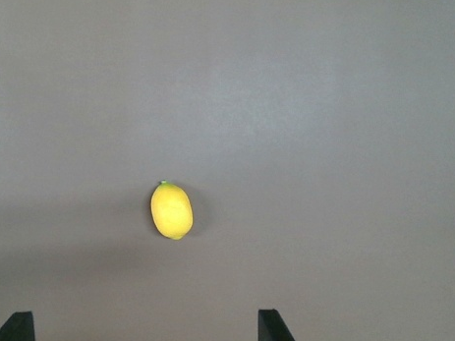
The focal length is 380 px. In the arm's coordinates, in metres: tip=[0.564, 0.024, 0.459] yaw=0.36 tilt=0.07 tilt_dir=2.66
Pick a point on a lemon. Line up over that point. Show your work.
Lemon: pixel (171, 207)
Spot straight below the gripper: (175, 199)
Offset right in the image ≈ -0.006 m
Offset up in the image ≈ -0.012 m
Image right, in the arm's axes = (cos(yaw), sin(yaw)) = (cos(0.36), sin(0.36)) = (0.936, 0.352)
Image up, in the arm's axes = (-sin(yaw), cos(yaw)) = (-0.352, 0.936)
Move = offset right × image right + offset up × image up = -0.006 × (0.936, 0.352) + (-0.012) × (-0.352, 0.936) = (-0.001, -0.013) m
Goal = tip + move = (0.564, 0.024) + (-0.001, -0.013) = (0.563, 0.011) m
Length of the move = √((-0.001)² + (-0.013)²) = 0.013 m
Lined up before moving (within 0.02 m)? 0.013 < 0.02, so yes
